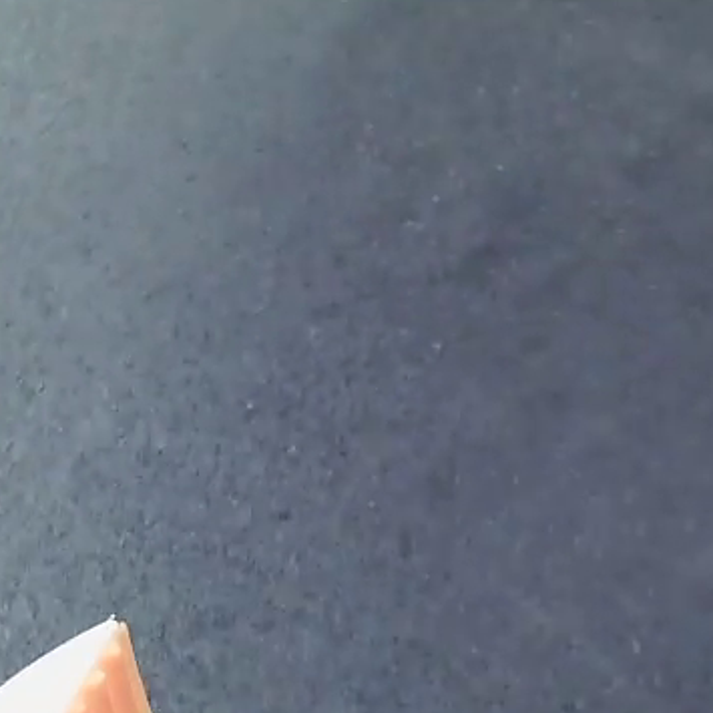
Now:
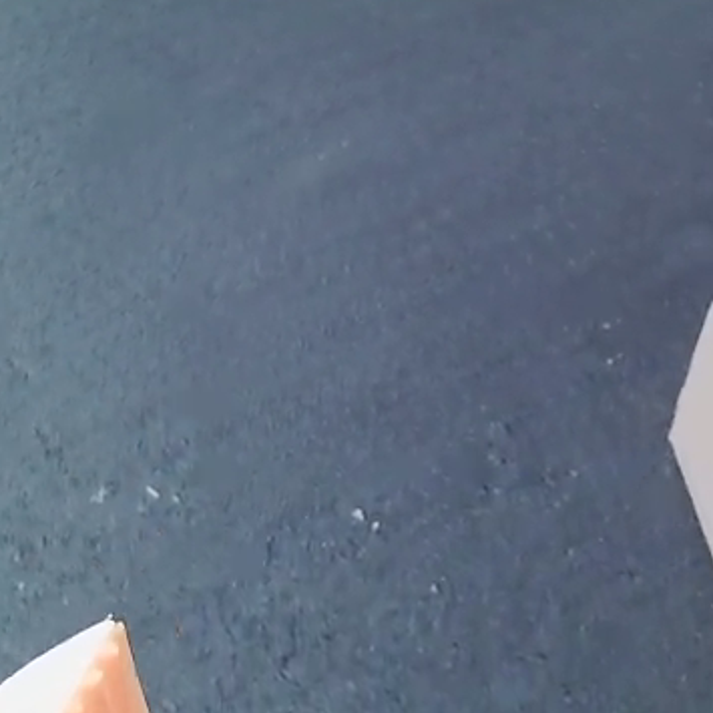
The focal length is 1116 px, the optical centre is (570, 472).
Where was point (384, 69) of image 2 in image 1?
out of view
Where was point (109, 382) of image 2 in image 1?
out of view
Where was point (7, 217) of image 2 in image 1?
[317, 548]
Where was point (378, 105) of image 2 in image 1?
out of view
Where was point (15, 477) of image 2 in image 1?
out of view
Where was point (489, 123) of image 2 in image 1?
out of view
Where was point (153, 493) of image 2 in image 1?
out of view
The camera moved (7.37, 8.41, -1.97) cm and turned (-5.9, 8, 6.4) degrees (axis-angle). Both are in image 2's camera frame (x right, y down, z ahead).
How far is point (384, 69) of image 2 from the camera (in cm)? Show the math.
Match in image 1: out of view, so can't triangulate
Depth by eye ≈ 32.7 cm
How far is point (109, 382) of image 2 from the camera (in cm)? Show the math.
Match in image 1: out of view, so can't triangulate
Depth by eye ≈ 29.4 cm
